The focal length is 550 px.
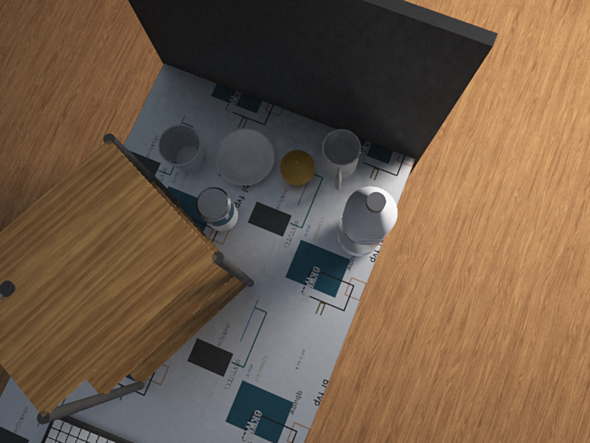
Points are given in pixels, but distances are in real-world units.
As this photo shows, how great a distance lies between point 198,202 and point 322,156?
26.7 cm

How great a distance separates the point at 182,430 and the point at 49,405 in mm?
427

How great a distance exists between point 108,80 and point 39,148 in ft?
1.183

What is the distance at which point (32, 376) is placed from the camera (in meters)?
0.708

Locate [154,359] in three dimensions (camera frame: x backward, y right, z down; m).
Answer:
(-1.101, -0.282, 0.276)

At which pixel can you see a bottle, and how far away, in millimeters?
(366, 220), 876 millimeters

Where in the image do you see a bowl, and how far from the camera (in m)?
(245, 156), 1.179 m

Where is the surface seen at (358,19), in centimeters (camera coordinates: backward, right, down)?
(-77.4, 8.9, -28.5)

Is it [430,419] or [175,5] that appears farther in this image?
[430,419]

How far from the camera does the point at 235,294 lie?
1.122 metres

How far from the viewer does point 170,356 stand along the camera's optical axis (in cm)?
110.6

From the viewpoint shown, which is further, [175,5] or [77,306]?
[175,5]

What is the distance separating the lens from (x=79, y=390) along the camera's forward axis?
3.603 feet

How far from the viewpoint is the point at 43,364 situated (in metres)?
0.710

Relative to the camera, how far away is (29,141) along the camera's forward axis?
2041 mm

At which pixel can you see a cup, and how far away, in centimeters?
[181,148], 118.3 centimeters

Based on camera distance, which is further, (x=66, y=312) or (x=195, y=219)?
(x=195, y=219)

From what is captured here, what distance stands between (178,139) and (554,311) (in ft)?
4.672

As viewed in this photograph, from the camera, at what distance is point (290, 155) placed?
1116 mm

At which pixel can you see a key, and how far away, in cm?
[7,289], 72.7 cm

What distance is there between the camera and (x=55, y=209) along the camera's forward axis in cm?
75.0
